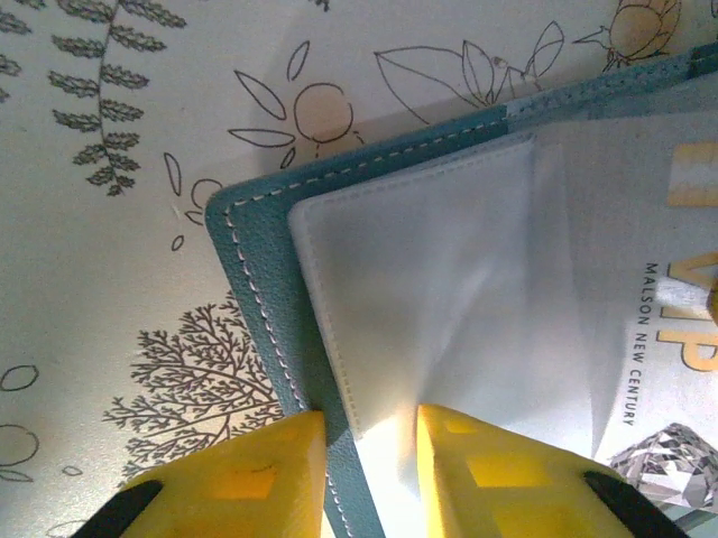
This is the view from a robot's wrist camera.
Is the point at (260, 464) at less than 50 millimeters from the camera? True or false?
False.

How far into the scene is the point at (399, 31), counting from the camera, in millimetres?
Maybe 76 millimeters.

Say the depth of the point at (0, 297). [millimetres]
About 70 millimeters from the camera.

I want the depth gap: how far behind the point at (460, 444) is the point at (340, 463), in millimetres?
About 23 millimeters further away.

What's the depth to the point at (426, 20), in millimetres?
The point at (426, 20) sits about 77 millimeters away.

Next, the distance between the point at (0, 297) and the point at (30, 54). [millimetres]
Around 38 millimeters.

